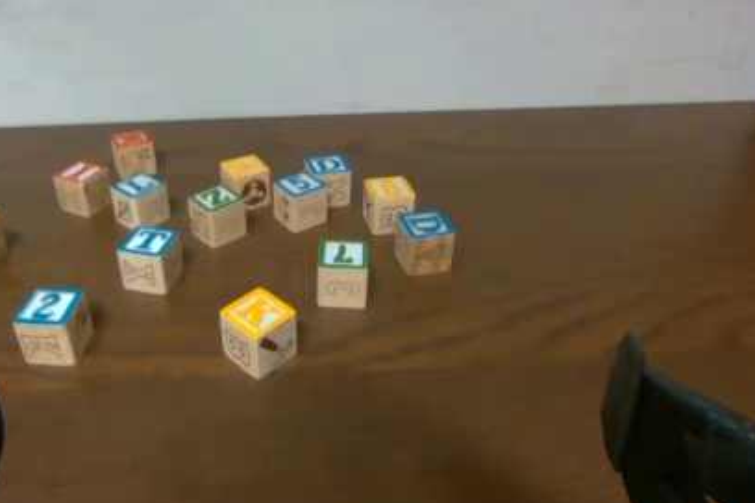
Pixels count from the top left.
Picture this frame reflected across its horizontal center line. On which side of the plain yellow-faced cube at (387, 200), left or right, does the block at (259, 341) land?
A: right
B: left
B
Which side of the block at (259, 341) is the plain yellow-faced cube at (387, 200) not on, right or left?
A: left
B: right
A
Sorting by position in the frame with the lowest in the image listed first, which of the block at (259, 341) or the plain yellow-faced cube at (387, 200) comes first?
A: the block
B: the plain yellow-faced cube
A
